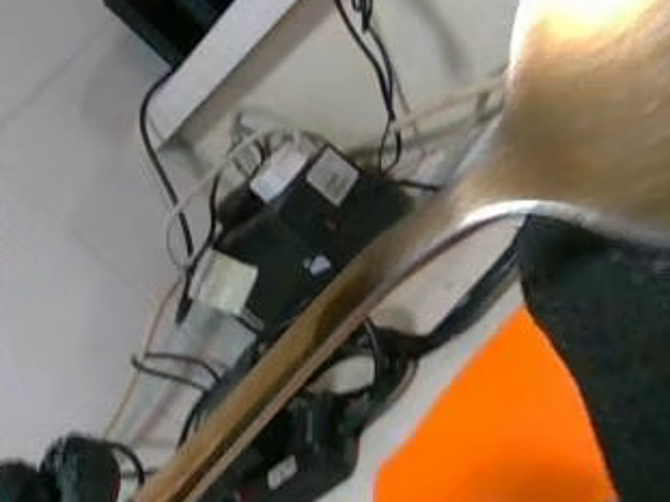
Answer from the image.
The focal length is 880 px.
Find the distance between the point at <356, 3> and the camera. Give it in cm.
Approx. 52.3 cm.
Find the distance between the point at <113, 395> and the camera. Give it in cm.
Approx. 79.8 cm.
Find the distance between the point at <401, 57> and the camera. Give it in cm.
Approx. 65.7 cm.
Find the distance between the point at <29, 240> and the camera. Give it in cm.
Approx. 79.4 cm.
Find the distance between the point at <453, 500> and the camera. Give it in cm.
Approx. 33.7 cm.
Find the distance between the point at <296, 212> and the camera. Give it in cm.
Approx. 67.8 cm.
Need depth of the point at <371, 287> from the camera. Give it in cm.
Approx. 11.2 cm.
